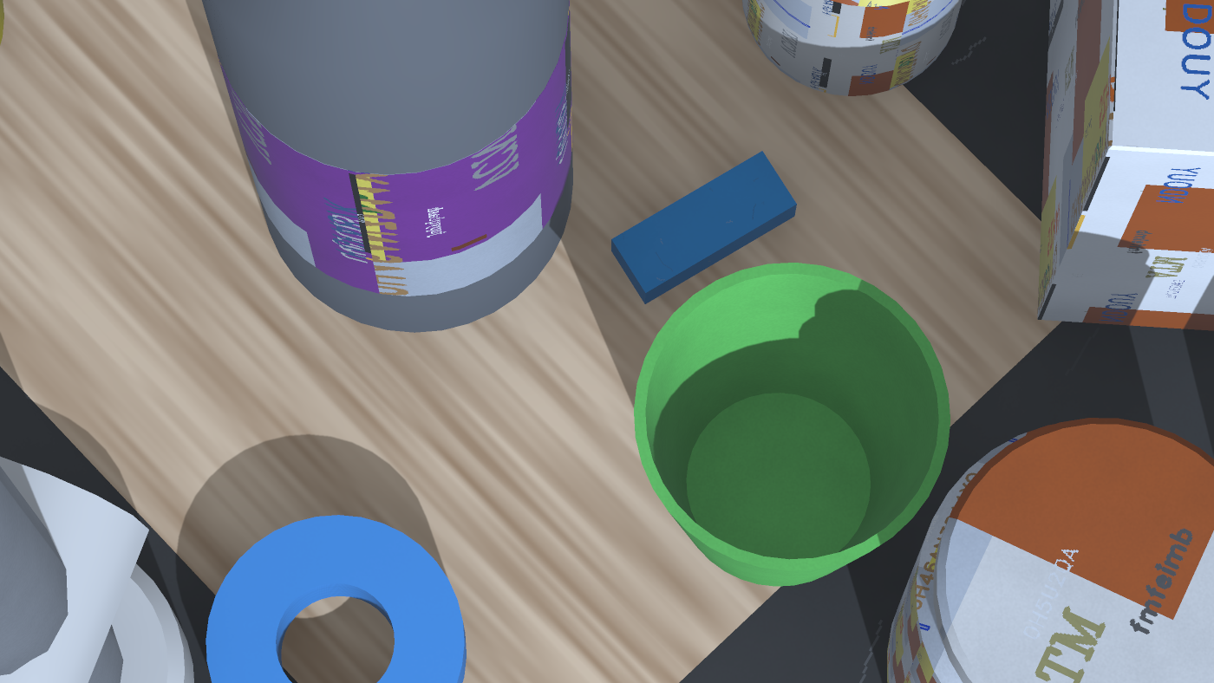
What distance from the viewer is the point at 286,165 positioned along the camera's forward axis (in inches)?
39.62

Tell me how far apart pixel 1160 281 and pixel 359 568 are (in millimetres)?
229

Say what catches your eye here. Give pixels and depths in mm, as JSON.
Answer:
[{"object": "block", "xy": [703, 227], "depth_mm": 1129}]

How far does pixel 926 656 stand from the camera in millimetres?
1002

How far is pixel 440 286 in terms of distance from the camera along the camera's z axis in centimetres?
108.9

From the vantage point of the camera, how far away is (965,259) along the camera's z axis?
1.140 meters

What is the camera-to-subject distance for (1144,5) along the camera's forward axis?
38.75 inches

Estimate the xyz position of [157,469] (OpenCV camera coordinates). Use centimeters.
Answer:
(-12.5, 3.5, 112.5)

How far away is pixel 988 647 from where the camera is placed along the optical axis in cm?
97.9

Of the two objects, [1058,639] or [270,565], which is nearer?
[1058,639]

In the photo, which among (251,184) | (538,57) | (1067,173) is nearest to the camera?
(538,57)

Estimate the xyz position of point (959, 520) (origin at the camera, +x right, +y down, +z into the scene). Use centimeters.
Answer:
(8.6, 4.4, 98.7)

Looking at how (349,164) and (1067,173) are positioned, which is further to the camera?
(1067,173)

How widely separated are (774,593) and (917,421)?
0.080 m

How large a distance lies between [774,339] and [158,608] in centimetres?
18.0

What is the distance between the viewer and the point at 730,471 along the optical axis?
1.121 metres

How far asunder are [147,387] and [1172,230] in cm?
29.0

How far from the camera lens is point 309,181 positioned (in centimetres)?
100.8
